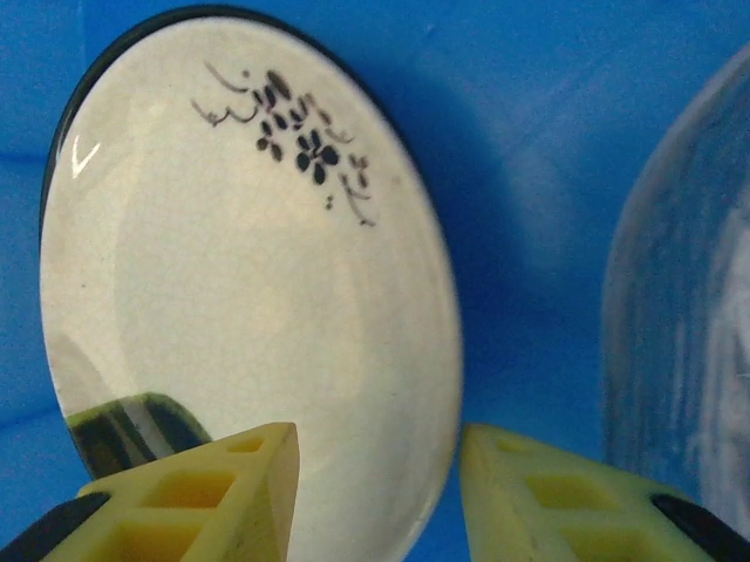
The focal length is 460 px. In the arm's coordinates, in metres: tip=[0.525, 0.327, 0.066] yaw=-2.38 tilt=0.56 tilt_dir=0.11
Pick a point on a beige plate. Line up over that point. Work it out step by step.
Beige plate: pixel (234, 293)
Going straight down, the gripper lands at: (405, 419)
Offset right in the image ≈ -0.054 m
Offset up in the image ≈ 0.024 m
Image right, in the arm's axes = (cos(yaw), sin(yaw)) = (cos(-2.38), sin(-2.38)) = (-0.724, -0.690)
Image up, in the arm's axes = (-sin(yaw), cos(yaw)) = (0.690, -0.724)
Move = offset right × image right + offset up × image up = -0.054 × (-0.724, -0.690) + 0.024 × (0.690, -0.724) = (0.056, 0.020) m
New position = tip + move = (0.525, 0.327) + (0.056, 0.020) = (0.581, 0.347) m
Length of the move = √(0.056² + 0.020²) = 0.059 m
Lined up before the move (within 0.02 m)? 0.059 ≥ 0.02, so no
